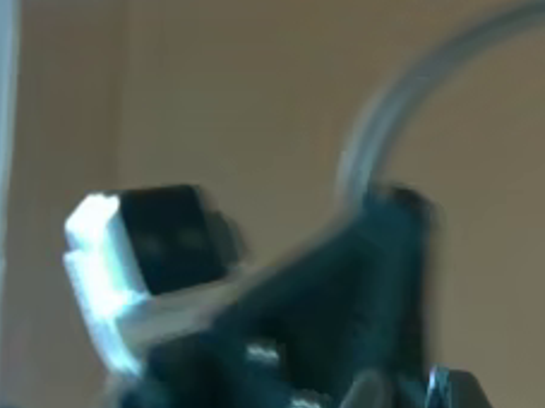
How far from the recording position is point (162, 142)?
962mm

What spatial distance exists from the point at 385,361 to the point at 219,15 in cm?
77.3

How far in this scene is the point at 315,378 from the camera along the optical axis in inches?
9.01

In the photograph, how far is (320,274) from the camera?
224 mm

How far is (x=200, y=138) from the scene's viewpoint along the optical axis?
3.112 ft

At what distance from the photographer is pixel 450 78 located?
86.3 centimetres

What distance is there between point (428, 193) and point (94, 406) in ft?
1.531

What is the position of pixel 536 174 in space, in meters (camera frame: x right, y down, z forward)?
(0.297, -0.032, 0.843)

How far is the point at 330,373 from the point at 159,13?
79.1 centimetres

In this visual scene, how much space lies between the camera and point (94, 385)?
3.267 feet

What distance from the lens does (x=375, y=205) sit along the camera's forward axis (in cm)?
21.4

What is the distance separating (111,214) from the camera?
27.6 centimetres

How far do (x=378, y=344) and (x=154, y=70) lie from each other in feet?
2.589

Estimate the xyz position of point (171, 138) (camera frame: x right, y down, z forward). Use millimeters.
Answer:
(-114, -80, 958)

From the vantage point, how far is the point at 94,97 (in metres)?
0.980

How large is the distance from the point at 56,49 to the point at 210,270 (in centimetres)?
76.9

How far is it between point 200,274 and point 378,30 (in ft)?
2.152

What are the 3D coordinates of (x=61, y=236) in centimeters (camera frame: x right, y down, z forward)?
(-24.4, 3.5, 99.9)
